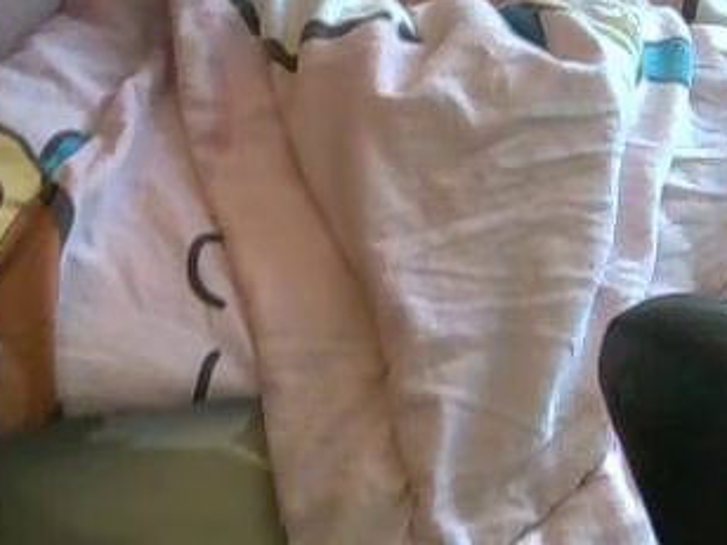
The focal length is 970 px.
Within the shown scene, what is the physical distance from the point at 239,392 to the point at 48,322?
0.074m

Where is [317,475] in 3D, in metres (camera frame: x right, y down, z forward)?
(-0.017, 0.072, 0.338)

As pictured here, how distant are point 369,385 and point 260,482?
0.176 feet

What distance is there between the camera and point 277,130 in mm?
397

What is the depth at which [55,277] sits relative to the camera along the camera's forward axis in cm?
33.3

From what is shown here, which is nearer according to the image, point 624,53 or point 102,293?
point 102,293

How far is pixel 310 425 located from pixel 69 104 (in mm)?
168

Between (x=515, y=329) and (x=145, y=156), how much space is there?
16.1 cm

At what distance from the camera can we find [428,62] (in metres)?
0.390

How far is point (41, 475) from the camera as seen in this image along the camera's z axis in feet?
1.181

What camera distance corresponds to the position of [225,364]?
34.7cm

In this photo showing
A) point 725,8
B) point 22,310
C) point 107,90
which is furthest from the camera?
point 725,8

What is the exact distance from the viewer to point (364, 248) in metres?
0.359

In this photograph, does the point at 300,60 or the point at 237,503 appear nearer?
the point at 237,503

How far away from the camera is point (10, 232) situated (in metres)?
0.338

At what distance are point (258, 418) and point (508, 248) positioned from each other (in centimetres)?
11.1

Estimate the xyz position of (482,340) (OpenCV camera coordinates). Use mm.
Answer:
(41, 25, 348)

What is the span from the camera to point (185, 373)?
0.340 m

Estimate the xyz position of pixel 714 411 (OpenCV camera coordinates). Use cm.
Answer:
(3.0, 1.2, 8.7)

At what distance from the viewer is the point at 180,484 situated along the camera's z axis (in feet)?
1.154

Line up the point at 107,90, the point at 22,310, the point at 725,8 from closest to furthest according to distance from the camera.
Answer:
the point at 22,310
the point at 107,90
the point at 725,8

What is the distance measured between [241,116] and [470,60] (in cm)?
9.7

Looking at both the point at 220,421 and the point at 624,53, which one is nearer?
the point at 220,421
